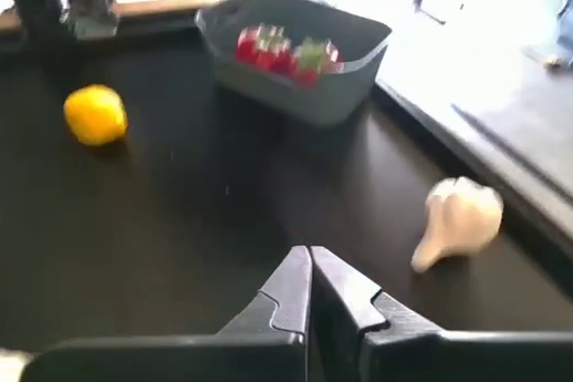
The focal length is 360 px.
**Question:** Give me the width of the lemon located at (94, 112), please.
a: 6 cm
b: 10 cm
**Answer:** a

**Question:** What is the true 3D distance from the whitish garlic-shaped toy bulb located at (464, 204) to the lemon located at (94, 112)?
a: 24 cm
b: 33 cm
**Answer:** b

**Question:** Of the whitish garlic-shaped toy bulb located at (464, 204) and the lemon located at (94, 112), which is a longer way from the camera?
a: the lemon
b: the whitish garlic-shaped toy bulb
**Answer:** a

